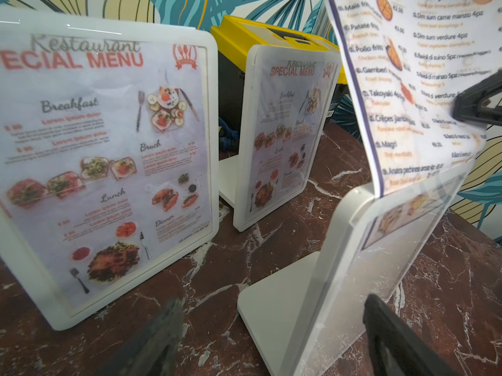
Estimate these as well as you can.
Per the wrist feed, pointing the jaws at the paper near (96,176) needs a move up.
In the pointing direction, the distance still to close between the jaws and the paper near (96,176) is 8 cm.
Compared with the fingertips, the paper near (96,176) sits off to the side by 13 cm to the left.
